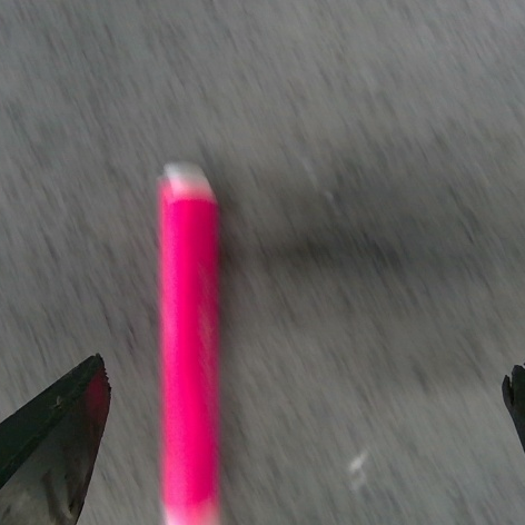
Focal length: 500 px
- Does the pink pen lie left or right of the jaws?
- Left.
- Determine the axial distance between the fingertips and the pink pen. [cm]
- 6.9 centimetres.
